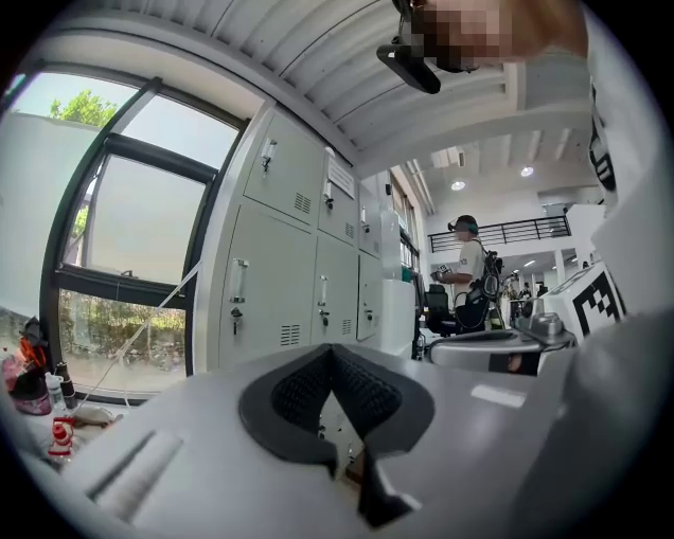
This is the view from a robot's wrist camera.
camera range to the spot at x=404, y=344:
1.08m
true distance the spot at x=271, y=218 to the spot at x=246, y=341:
0.35m
lockers (x, y):
x=282, y=264
